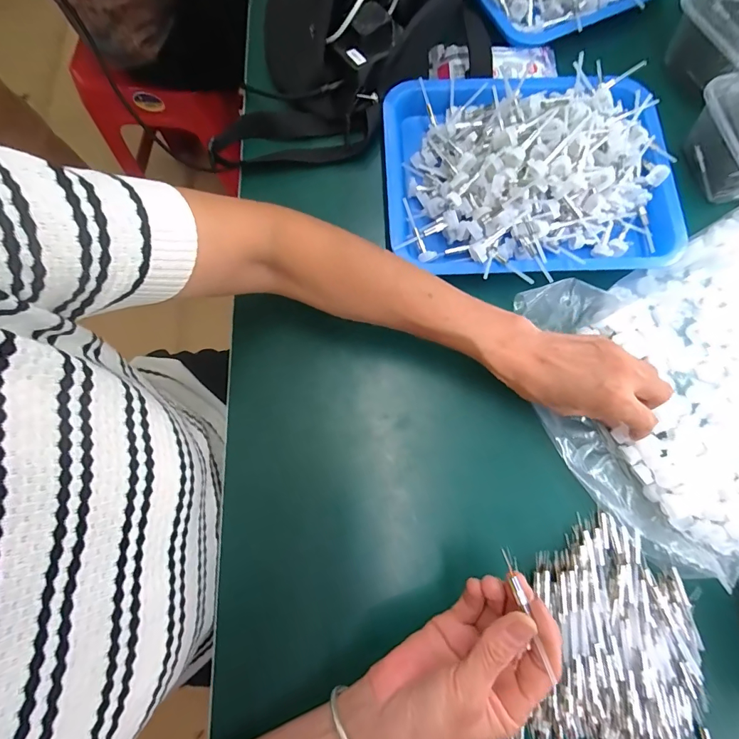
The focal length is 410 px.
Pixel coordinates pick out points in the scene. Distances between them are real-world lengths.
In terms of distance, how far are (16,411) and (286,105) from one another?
40.3 centimetres

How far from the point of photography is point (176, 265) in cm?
25.1

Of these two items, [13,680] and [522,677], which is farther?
[522,677]

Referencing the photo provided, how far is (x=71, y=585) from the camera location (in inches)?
8.37

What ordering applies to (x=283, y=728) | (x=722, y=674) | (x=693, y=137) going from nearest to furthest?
1. (x=283, y=728)
2. (x=722, y=674)
3. (x=693, y=137)

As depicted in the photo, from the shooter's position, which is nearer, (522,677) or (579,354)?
(522,677)

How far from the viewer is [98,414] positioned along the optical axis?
0.238 m

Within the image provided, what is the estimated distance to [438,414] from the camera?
0.376 m

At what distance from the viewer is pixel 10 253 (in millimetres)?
190

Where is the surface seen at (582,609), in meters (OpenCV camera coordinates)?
(0.166, 0.187, 0.321)

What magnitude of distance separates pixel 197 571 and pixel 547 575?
0.901 feet

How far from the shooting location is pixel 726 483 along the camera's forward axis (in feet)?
1.163

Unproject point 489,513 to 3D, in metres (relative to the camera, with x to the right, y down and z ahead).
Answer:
(0.104, 0.125, 0.355)

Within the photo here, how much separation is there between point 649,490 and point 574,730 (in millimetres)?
194

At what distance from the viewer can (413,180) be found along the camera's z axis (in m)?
0.421

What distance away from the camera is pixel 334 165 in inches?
17.59

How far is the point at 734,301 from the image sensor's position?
0.401 meters

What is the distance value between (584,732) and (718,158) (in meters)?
0.541

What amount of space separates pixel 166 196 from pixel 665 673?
1.598ft

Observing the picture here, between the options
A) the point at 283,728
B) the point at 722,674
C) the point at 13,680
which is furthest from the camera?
the point at 722,674

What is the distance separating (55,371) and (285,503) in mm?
226

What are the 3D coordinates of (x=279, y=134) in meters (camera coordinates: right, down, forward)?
(-0.099, -0.260, 0.454)

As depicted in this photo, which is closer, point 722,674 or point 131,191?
point 131,191
